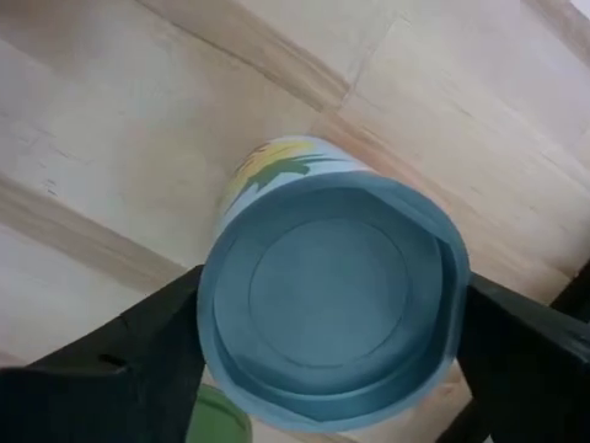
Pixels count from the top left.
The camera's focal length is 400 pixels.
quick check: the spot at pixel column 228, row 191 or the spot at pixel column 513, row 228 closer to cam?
The spot at pixel column 228, row 191
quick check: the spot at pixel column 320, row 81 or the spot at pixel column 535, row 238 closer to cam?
The spot at pixel column 320, row 81
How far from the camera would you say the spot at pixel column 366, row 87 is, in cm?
Around 15.1 centimetres
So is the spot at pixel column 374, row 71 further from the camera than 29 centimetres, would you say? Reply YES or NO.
NO
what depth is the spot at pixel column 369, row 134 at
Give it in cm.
Around 15.6 centimetres
